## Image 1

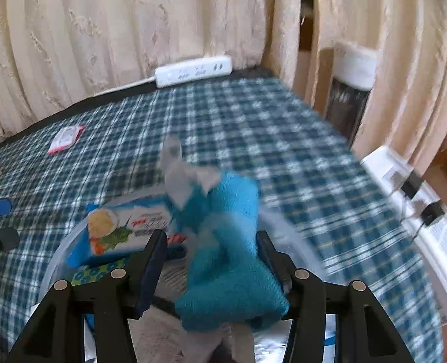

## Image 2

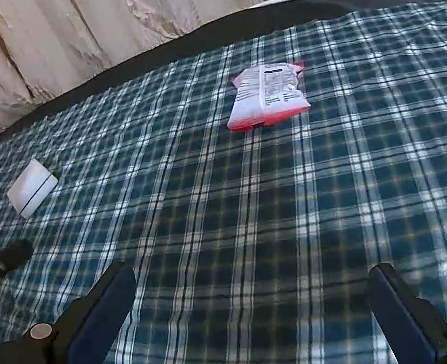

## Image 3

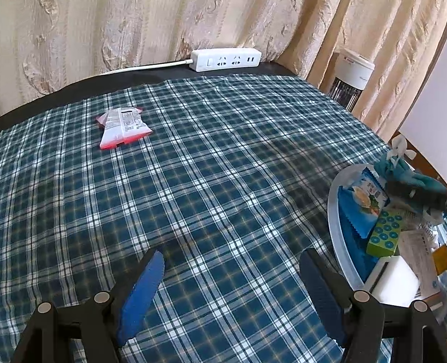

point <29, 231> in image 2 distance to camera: 306 millimetres
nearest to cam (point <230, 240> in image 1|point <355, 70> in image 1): point <230, 240> in image 1
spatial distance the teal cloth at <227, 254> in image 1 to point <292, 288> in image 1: 32 millimetres
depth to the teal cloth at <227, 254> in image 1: 87 millimetres
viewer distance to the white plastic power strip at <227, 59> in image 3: 457 millimetres
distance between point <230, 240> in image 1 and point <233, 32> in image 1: 487 millimetres
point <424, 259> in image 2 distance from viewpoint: 138 millimetres
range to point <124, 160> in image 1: 257 millimetres
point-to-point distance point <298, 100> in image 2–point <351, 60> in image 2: 84 millimetres
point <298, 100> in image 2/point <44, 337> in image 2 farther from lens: point <298, 100> in image 2
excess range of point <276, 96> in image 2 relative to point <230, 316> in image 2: 66 millimetres
